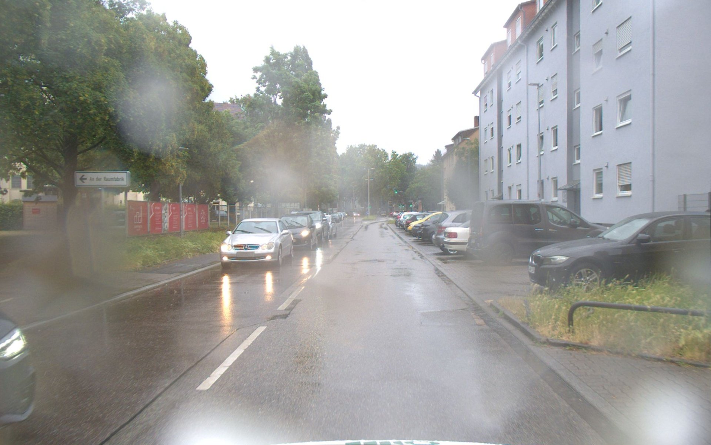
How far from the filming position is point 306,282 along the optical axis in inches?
491

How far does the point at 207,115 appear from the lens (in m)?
37.3

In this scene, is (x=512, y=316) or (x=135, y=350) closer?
(x=512, y=316)

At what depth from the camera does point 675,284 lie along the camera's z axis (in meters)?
8.27

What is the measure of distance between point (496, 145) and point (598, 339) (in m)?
45.2

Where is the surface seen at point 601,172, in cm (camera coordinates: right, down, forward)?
(1105, -202, 2752)

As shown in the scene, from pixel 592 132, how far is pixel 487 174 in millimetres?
25967

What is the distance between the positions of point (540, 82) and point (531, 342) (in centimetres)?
3258

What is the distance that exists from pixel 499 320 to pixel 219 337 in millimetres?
3824

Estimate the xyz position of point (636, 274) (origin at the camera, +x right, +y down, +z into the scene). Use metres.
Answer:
(4.05, 0.78, 8.82)

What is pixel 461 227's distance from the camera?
63.5ft

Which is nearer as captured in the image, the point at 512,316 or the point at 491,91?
the point at 512,316

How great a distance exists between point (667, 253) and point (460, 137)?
69.1m

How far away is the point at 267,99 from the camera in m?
37.9

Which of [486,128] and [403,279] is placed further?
[486,128]

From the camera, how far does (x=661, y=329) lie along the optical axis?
21.7 feet

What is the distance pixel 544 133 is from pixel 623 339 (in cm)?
3089

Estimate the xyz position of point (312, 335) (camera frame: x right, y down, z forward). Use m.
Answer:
(-0.58, 1.34, 7.20)

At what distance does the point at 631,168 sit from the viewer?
2386 centimetres

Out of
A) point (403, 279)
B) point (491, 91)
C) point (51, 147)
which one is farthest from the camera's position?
point (491, 91)

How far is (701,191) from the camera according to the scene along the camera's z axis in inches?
846

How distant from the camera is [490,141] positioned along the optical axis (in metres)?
52.1

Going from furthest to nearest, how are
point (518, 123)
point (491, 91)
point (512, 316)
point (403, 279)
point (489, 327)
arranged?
1. point (491, 91)
2. point (518, 123)
3. point (403, 279)
4. point (512, 316)
5. point (489, 327)
